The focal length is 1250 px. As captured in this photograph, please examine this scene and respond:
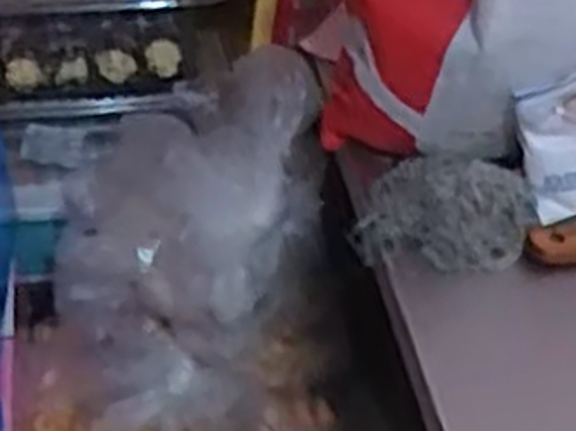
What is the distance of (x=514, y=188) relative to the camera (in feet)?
3.307

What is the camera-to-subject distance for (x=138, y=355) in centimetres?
118.7

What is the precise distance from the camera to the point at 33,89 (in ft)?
3.994

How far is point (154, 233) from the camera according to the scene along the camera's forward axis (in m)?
1.133

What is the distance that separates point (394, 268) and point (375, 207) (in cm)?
5.1

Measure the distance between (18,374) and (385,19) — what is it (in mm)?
560

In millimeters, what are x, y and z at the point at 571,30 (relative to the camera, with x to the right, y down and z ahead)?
(215, -140, 929)

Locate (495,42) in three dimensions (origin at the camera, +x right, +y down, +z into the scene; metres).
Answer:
(0.158, -0.132, 0.938)

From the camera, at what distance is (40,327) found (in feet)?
4.325

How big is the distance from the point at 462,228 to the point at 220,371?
34.0 centimetres

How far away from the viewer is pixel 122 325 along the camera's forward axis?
1.198 metres

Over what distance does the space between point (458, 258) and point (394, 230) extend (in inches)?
2.17

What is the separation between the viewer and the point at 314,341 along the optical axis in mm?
1206

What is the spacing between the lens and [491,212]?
99.9 centimetres

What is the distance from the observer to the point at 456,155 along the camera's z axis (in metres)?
1.026

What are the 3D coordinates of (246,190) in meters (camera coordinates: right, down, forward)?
(-0.036, -0.023, 1.098)
